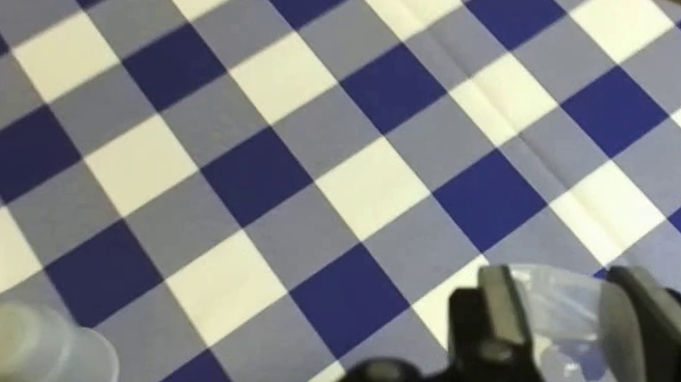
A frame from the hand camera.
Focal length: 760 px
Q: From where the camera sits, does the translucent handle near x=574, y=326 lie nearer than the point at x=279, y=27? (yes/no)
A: yes
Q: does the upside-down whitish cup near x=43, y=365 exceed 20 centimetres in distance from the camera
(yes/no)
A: yes
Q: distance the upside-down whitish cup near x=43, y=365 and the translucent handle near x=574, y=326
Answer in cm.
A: 23.7 centimetres
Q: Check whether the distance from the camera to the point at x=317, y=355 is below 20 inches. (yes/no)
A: yes
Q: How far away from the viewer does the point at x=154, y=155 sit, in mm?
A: 422 millimetres
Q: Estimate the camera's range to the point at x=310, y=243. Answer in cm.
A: 39.1 centimetres
